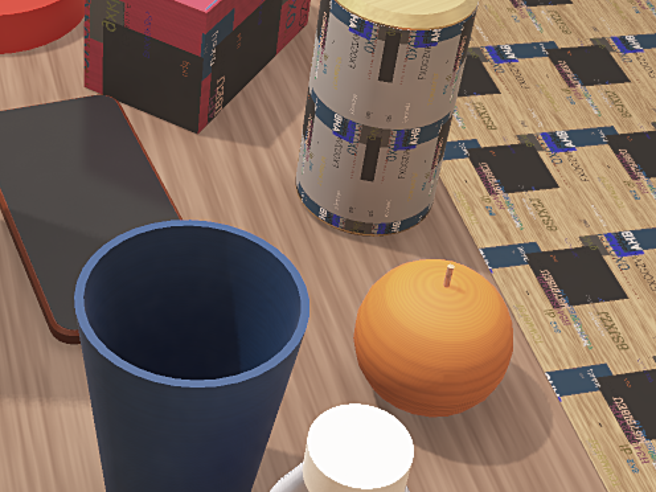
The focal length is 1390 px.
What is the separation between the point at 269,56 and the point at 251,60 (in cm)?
2.2

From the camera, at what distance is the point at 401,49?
0.567 metres

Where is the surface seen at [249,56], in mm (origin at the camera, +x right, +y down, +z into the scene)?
(-40, -96, 703)

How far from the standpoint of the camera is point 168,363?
0.522 meters

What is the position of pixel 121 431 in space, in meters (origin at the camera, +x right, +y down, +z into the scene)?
(-0.069, 0.062, 0.463)

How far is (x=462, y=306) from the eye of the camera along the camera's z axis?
53.4 centimetres

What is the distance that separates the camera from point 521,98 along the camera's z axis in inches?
85.88

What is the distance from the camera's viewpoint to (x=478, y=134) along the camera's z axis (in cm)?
209.9

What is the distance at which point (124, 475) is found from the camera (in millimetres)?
483

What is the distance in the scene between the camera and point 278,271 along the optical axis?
481 mm

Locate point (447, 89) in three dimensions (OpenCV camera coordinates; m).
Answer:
(0.051, -0.067, 0.594)

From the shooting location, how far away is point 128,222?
618mm

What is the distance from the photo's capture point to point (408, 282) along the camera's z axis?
54.1 cm
